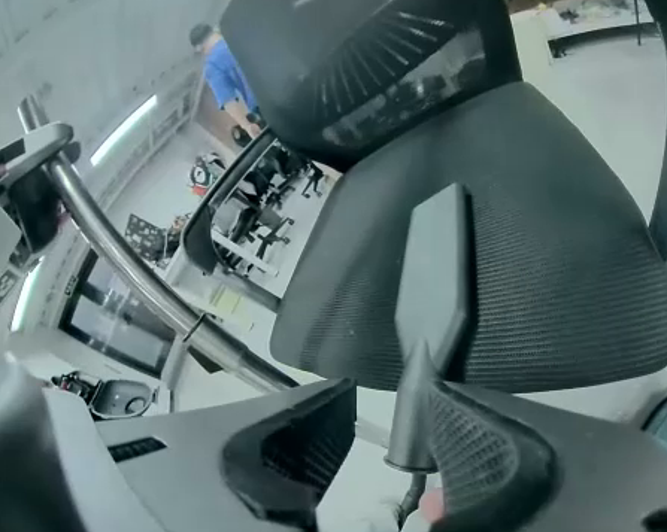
depth from camera for the grey tapered nozzle @ (434, 274)
[cm]
17.2 centimeters

Between pixel (333, 155) and pixel (375, 203), which is nearer the lens?
Pixel (375, 203)

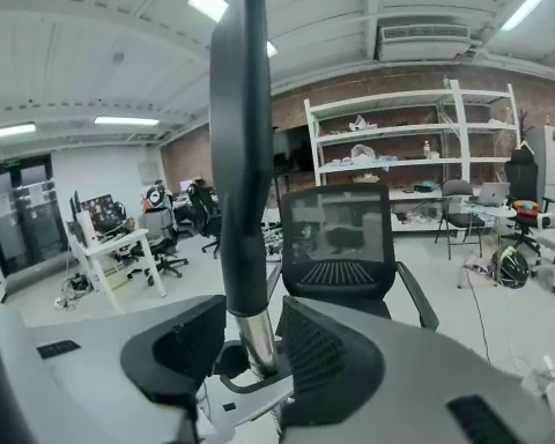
depth from camera for pixel (146, 267)
[cm]
229.1 centimeters

Between pixel (311, 134) and pixel (291, 103), which is nearer the lens?
Pixel (311, 134)

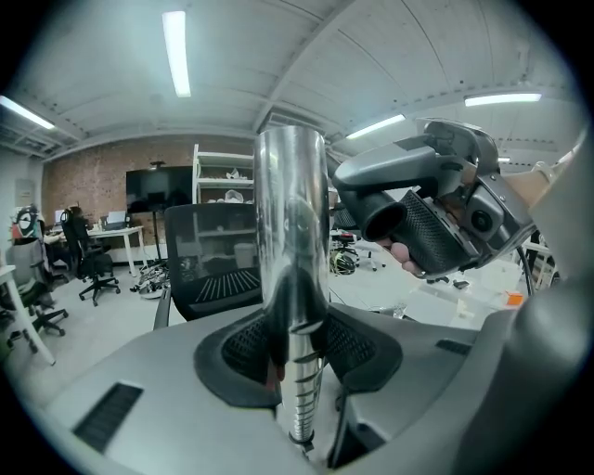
depth from camera for pixel (236, 153)
[cm]
275.0 centimeters

Between pixel (206, 134) and pixel (334, 289), which is nearer the lens?
Pixel (334, 289)

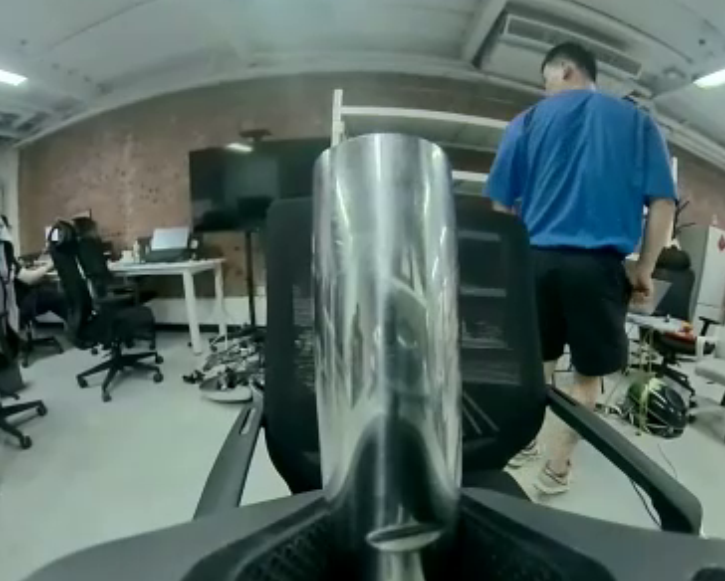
depth from camera for pixel (152, 474)
[cm]
107.9 centimeters

Between pixel (146, 373) and pixel (170, 158), which is nearer the lens?
Pixel (146, 373)

